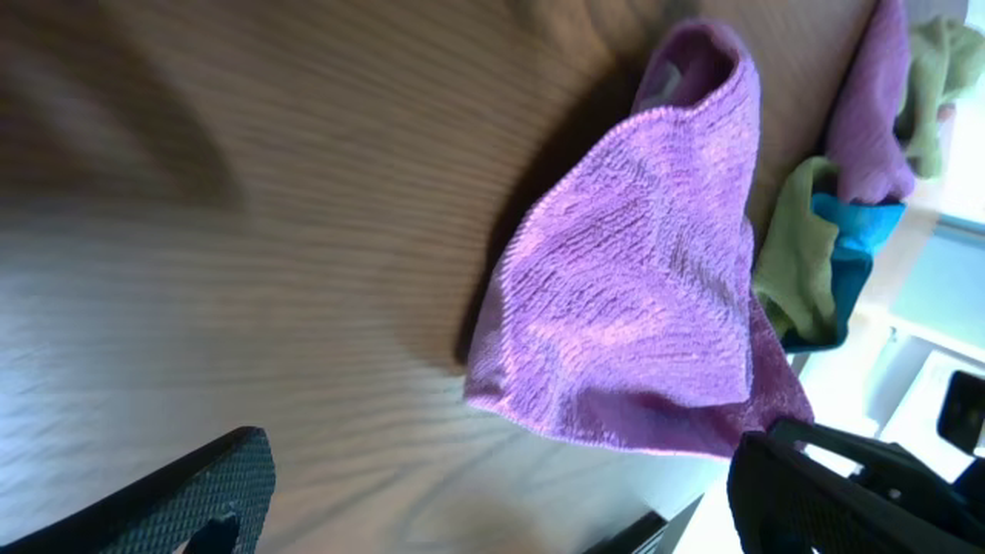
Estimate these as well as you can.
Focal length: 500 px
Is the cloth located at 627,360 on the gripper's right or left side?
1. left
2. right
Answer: 2.
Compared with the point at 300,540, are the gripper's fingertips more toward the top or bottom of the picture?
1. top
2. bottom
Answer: 1.
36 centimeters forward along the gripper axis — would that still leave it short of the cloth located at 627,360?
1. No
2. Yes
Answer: 1.
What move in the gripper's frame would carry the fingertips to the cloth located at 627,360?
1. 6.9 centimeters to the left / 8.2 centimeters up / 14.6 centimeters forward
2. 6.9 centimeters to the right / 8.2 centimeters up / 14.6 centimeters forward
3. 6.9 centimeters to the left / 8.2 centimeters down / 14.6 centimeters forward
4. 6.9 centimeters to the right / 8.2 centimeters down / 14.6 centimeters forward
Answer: 4.
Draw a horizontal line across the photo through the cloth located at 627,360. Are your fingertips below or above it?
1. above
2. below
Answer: 2.
